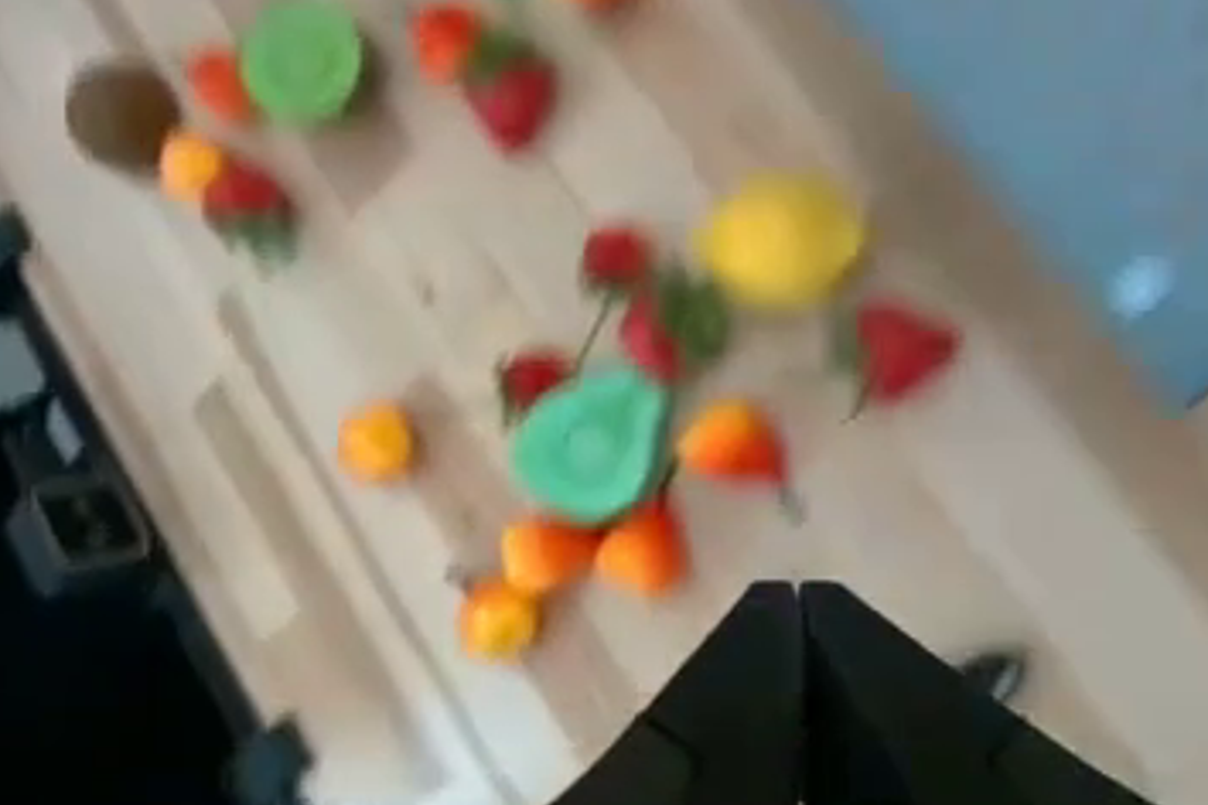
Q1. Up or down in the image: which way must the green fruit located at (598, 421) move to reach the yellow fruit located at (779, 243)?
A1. up

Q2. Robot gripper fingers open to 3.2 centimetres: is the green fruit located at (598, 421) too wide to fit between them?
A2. yes

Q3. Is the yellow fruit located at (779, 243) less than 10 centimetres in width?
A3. yes

